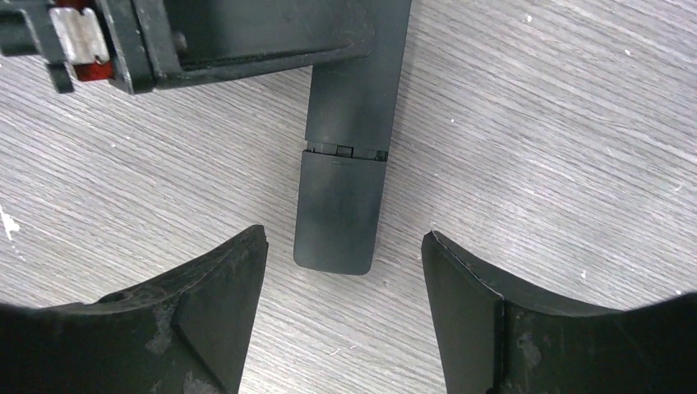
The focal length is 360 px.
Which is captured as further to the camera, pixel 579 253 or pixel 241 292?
pixel 579 253

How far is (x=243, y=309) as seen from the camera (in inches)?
4.61

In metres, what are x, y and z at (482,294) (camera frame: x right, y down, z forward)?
(0.031, 0.023, 0.083)

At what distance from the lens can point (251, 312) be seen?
5.04 inches

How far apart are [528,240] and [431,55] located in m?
0.099

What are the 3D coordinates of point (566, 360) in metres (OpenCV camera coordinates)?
(0.034, 0.025, 0.055)

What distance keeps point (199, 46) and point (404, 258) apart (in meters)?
0.130

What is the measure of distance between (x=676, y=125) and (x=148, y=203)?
254mm

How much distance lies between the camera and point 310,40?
112 mm

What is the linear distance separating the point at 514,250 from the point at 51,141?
24.1 cm

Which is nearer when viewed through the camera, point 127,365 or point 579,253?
point 127,365

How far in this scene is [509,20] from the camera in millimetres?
154

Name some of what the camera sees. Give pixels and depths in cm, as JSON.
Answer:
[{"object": "battery cover", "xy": [337, 222], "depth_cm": 16.2}]

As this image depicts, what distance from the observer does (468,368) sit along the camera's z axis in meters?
0.092

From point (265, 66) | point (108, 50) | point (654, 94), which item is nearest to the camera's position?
point (108, 50)

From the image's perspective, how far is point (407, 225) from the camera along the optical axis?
175mm

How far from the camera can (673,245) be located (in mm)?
165

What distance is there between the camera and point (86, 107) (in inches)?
6.98
